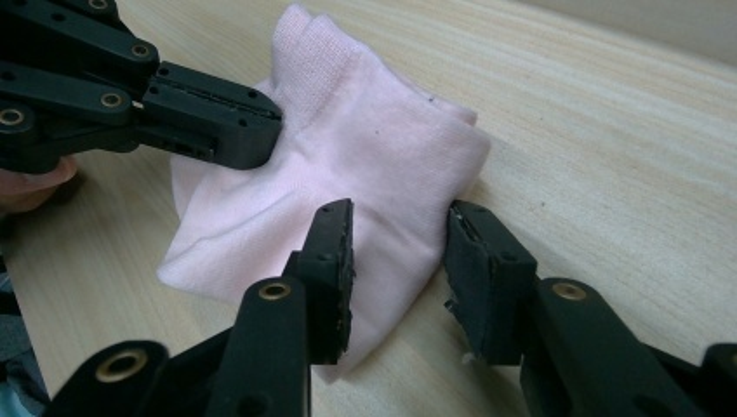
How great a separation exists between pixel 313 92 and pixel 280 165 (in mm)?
23

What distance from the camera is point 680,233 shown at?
0.316ft

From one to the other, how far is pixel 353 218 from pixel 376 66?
3.8 cm

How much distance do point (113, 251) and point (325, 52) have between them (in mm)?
132

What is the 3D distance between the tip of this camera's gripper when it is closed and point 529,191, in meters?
0.041

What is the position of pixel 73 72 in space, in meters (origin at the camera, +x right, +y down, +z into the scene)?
(-0.094, -0.044, 0.120)

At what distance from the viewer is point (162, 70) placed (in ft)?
0.385

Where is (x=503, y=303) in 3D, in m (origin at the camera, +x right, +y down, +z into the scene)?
(0.025, 0.017, 0.069)

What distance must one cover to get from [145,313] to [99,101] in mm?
80

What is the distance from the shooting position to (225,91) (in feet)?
0.400

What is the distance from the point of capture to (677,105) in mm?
109

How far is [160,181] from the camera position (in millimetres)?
170

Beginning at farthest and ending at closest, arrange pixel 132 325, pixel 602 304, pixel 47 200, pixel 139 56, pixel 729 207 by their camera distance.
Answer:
1. pixel 47 200
2. pixel 132 325
3. pixel 139 56
4. pixel 729 207
5. pixel 602 304

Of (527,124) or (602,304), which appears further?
(527,124)

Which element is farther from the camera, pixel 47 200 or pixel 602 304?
pixel 47 200

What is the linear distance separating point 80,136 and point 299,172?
2.45 inches

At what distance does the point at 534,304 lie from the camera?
6.6 cm

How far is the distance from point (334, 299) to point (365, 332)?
34 millimetres

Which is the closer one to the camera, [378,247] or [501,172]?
[378,247]

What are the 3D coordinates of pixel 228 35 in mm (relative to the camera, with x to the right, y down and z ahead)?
(-73, -90, 196)

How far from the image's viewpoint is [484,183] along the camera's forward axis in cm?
11.9

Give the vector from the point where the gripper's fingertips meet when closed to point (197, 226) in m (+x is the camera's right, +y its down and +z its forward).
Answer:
(-0.060, -0.001, 0.001)

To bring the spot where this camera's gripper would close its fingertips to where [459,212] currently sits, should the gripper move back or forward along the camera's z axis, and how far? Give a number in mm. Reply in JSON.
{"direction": "back", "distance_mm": 26}

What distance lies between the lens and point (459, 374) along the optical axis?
10.0 cm

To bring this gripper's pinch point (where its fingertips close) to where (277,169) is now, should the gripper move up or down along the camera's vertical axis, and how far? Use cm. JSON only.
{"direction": "up", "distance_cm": 1.8}

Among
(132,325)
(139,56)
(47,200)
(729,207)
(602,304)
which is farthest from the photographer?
(47,200)

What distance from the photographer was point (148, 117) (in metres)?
0.113
